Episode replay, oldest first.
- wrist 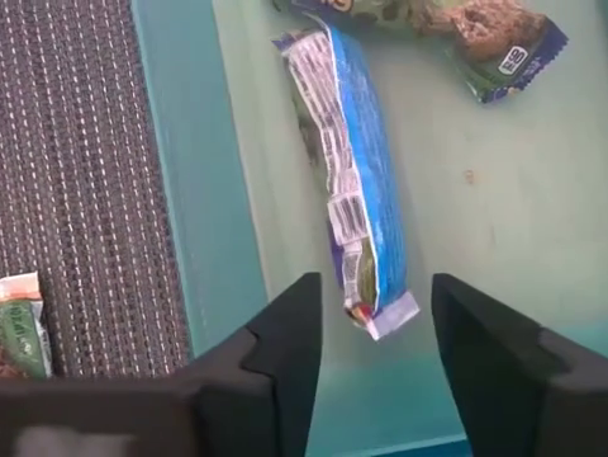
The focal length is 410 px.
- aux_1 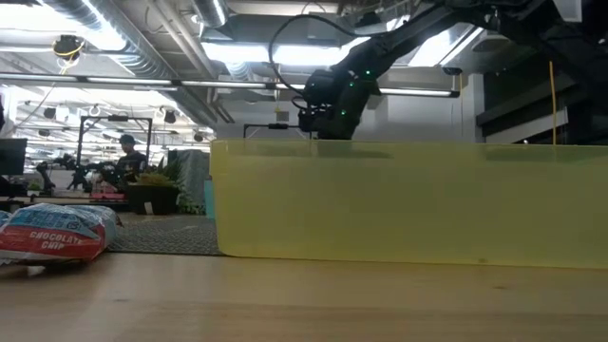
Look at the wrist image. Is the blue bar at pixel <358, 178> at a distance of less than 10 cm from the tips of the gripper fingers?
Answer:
yes
